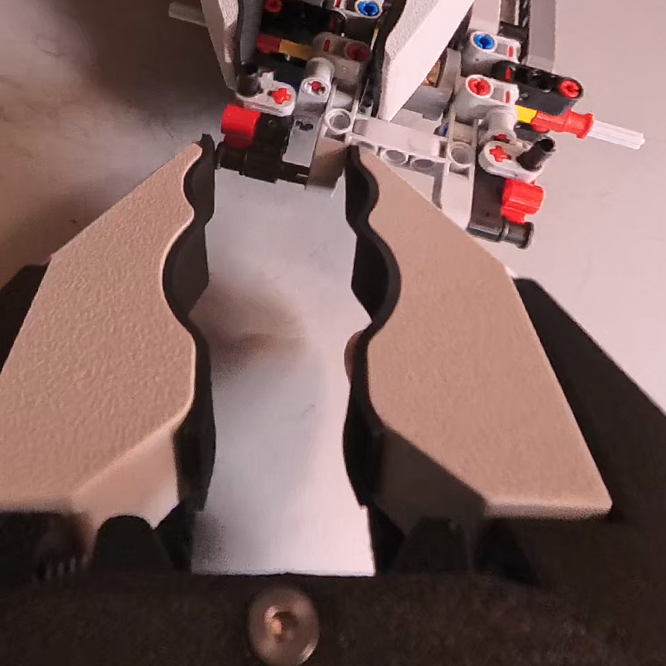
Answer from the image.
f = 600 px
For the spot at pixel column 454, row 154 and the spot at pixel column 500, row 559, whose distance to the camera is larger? the spot at pixel column 454, row 154
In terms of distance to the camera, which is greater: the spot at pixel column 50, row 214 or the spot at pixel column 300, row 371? the spot at pixel column 300, row 371
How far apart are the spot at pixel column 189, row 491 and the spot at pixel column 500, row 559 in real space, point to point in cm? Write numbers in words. four centimetres
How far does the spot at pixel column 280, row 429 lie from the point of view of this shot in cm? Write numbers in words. sixteen centimetres
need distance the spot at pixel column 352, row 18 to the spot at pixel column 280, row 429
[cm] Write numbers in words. eleven centimetres
